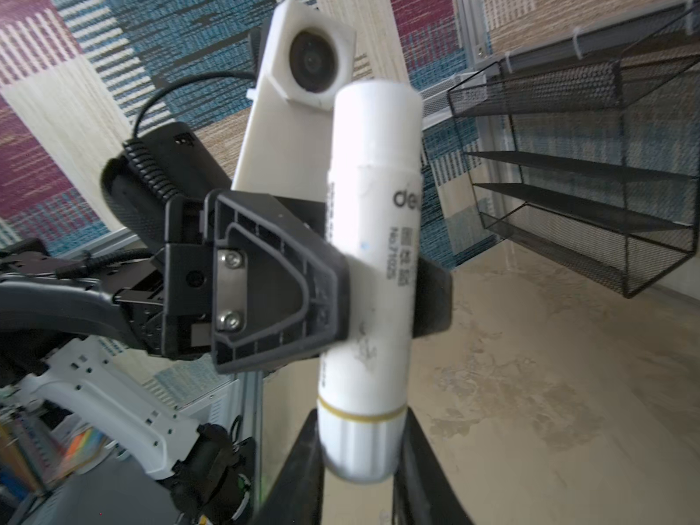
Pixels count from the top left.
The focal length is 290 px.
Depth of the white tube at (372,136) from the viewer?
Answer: 6.7 cm
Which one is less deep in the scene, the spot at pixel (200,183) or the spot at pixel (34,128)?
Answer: the spot at pixel (200,183)
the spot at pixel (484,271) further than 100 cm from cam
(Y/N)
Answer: N
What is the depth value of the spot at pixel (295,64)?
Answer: 12.1 cm
